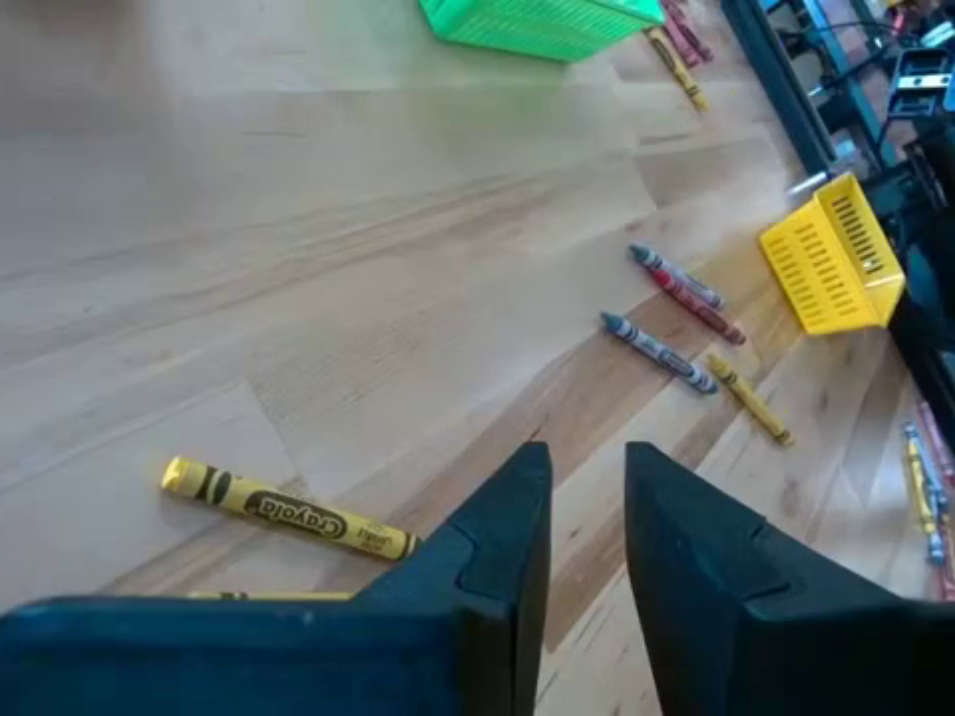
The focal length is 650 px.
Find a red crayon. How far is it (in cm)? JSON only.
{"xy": [681, 295], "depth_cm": 38.4}
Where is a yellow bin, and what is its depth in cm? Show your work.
Position in the image: (828, 249)
Edges: (805, 205), (864, 324)
Size in the image = sqrt((864 - 805)**2 + (324 - 205)**2) = 133 px
Actual size ~ 10.0 cm
Depth = focal length * actual size / size in the image = 650 * 10.0 / 133 = 48.9 cm
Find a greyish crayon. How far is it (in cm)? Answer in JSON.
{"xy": [619, 327], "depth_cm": 32.5}
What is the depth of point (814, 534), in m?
0.404
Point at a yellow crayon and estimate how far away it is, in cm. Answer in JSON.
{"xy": [195, 480], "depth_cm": 16.5}
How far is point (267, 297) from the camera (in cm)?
20.2
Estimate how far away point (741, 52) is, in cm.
67.0
